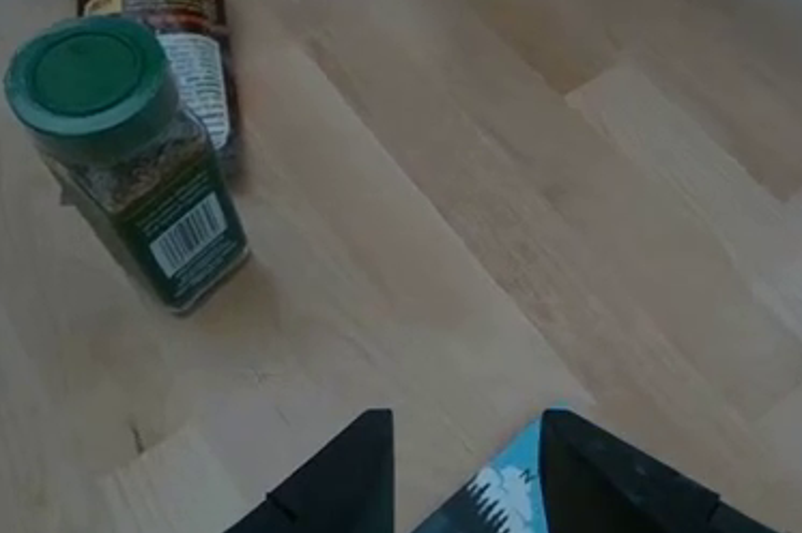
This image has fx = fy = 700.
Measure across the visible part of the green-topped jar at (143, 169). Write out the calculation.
Real size ≈ 10.7 cm
Endpoints: (54, 25), (215, 285)
Apparent size = √((215 - 54)² + (285 - 25)²) = 306 px
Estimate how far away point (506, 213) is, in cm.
30.3
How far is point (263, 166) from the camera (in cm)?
31.1
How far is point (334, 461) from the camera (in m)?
0.083
